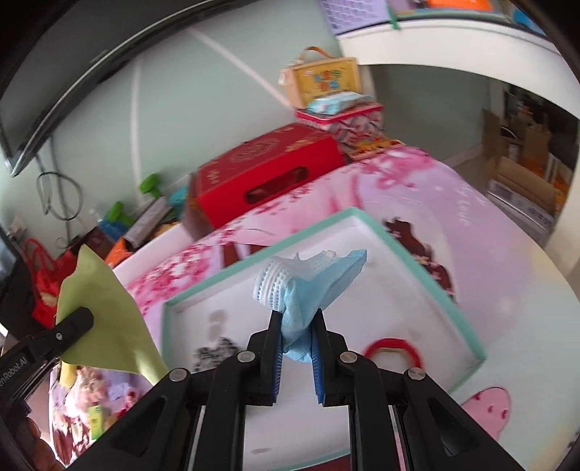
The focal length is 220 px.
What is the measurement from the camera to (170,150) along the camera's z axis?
0.55m

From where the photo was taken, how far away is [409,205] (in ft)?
0.91

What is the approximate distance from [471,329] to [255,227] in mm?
327

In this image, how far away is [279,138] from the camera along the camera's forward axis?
1.754 feet

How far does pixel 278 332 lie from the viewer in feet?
0.31

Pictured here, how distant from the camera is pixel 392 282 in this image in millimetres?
219

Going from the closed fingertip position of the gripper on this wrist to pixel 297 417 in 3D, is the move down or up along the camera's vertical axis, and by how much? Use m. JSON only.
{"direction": "down", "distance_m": 0.107}

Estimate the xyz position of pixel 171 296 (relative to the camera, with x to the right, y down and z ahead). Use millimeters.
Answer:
(-200, 66, 320)

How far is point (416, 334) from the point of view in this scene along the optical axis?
0.572 feet

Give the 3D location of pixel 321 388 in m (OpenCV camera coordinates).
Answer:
(0.010, 0.046, 0.067)

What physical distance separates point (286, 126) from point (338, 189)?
39.4cm

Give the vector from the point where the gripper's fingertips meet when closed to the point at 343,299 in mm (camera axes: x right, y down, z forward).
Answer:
(51, 10, 98)

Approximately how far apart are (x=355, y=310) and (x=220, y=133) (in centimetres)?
63.2

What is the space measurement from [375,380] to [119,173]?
0.80 metres

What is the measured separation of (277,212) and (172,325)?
243 millimetres

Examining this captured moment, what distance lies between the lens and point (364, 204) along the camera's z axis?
0.31 meters

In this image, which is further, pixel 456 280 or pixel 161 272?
pixel 161 272

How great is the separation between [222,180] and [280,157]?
135 millimetres

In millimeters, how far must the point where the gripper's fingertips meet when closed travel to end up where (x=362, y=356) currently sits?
57

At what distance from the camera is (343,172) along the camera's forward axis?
0.38 metres

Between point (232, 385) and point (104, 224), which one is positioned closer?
point (232, 385)

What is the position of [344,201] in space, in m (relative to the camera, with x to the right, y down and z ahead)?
(0.077, -0.083, 0.328)

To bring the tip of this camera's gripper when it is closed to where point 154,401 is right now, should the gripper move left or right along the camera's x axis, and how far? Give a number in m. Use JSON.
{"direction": "left", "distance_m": 0.046}

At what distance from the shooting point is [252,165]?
1.483 ft

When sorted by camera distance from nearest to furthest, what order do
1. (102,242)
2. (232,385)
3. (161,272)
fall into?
(232,385)
(161,272)
(102,242)

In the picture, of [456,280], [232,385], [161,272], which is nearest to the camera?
[232,385]

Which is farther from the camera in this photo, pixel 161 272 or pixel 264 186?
pixel 264 186
